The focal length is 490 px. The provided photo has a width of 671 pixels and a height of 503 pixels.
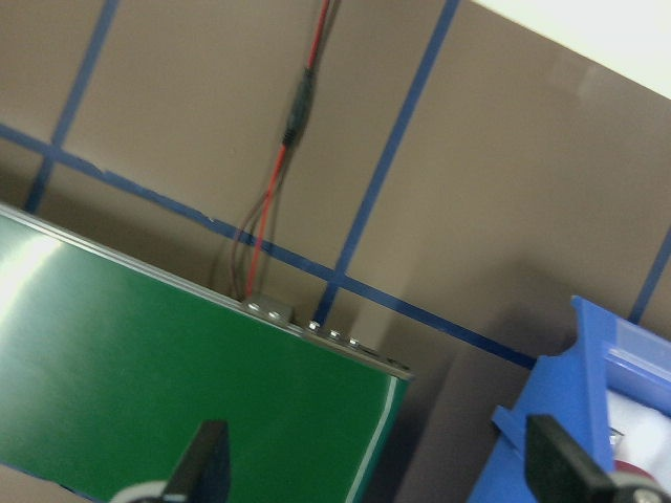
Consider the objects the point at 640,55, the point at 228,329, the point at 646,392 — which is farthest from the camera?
the point at 640,55

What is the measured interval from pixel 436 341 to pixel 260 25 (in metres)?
0.283

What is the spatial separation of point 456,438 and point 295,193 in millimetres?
239

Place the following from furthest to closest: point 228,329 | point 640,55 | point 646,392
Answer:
point 640,55
point 646,392
point 228,329

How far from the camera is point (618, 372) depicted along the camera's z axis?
1.132ft

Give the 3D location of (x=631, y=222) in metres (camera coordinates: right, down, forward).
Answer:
(0.237, -0.023, 0.392)

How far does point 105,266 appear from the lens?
314 millimetres

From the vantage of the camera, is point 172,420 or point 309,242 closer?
point 172,420

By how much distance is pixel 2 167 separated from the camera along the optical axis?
0.376 m

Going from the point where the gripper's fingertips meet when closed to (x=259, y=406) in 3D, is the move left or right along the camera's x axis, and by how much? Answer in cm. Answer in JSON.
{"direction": "left", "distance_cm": 6.4}

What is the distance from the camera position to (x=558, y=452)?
0.402ft

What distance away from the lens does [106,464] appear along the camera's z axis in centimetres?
32.0

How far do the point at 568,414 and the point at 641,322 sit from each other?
0.134 meters

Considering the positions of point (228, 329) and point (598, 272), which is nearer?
point (228, 329)

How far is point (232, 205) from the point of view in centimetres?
38.2

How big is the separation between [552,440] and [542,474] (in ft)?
0.043

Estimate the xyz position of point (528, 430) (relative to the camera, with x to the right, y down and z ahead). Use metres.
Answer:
(0.055, 0.052, 0.141)

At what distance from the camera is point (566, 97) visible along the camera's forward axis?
38.4cm

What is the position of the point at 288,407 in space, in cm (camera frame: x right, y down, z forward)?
(-3.2, 10.3, 32.3)

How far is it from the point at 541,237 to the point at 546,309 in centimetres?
5.9

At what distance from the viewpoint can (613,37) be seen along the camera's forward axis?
38.4 cm

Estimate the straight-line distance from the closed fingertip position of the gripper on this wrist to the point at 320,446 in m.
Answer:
0.182

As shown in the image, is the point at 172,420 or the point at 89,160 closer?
the point at 172,420

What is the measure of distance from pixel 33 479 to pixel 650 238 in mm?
539

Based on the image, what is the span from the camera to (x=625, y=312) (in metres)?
0.398

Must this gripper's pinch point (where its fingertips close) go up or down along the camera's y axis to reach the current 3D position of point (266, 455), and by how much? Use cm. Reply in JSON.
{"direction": "down", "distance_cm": 7.8}

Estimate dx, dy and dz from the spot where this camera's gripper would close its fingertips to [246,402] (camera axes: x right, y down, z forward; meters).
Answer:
(-0.072, 0.043, 0.162)
